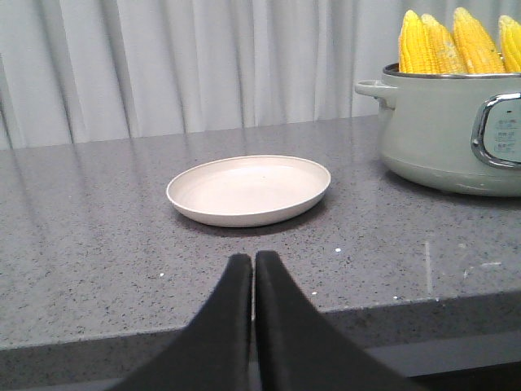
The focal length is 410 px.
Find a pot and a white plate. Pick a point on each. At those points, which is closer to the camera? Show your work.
Pot: pixel (449, 138), depth ~ 41.7 cm
White plate: pixel (266, 189), depth ~ 51.6 cm
Comparison: 41.7 < 51.6
Closer to the camera: pot
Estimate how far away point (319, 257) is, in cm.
36.5
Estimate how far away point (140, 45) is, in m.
0.829
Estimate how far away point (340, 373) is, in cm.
6.3
